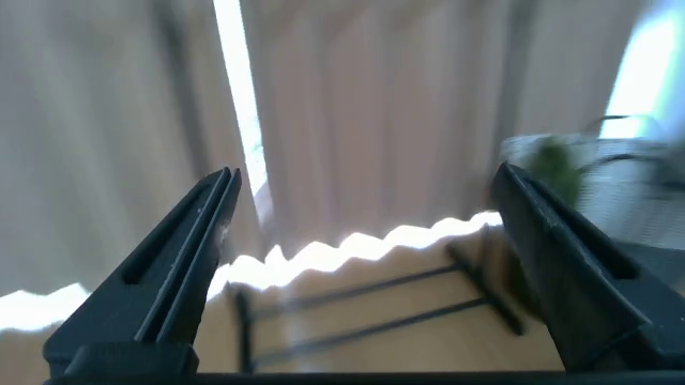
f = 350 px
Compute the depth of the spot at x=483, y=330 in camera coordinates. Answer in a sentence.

In this image, the depth of the spot at x=483, y=330 is roughly 0.967 meters.

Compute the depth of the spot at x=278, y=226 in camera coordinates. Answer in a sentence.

In this image, the depth of the spot at x=278, y=226 is roughly 1.225 meters.

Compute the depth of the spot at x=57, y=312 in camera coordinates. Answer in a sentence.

In this image, the depth of the spot at x=57, y=312 is roughly 1.049 meters.

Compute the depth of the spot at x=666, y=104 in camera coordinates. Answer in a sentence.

In this image, the depth of the spot at x=666, y=104 is roughly 1.179 meters.

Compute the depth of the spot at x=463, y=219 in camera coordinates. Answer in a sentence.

In this image, the depth of the spot at x=463, y=219 is roughly 1.385 meters.

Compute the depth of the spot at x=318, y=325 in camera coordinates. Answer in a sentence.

In this image, the depth of the spot at x=318, y=325 is roughly 0.991 meters.

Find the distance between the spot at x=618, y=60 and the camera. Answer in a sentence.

In this image, the depth of the spot at x=618, y=60 is roughly 1.220 meters.

